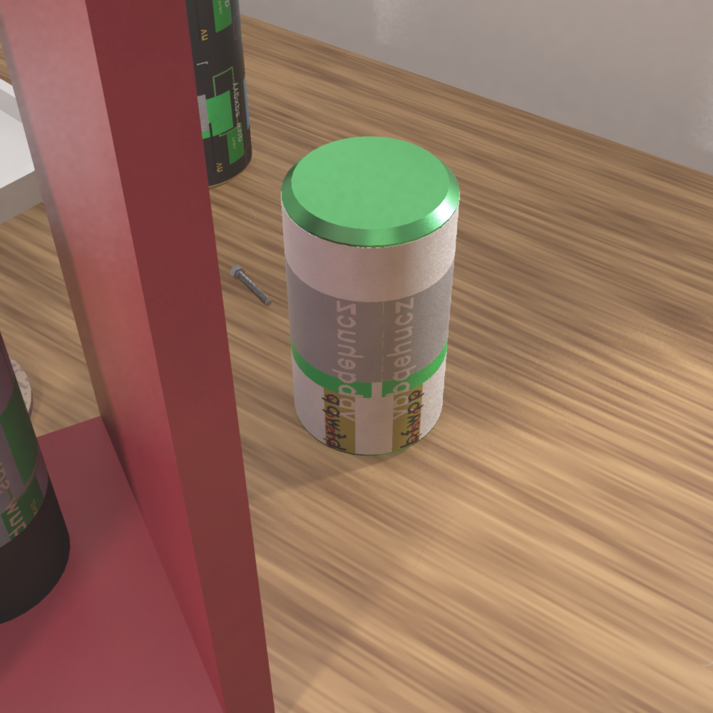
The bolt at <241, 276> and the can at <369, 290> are 0.16 metres apart.
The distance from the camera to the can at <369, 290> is 0.37 metres.
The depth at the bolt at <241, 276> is 0.52 metres.
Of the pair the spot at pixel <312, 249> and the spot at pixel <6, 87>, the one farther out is the spot at pixel <6, 87>.
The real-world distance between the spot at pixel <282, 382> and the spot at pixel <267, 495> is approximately 0.07 metres.
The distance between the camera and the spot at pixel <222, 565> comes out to 0.28 metres.
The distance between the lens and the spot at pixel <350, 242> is 0.36 metres.
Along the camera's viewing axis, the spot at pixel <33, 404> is 0.46 metres out.
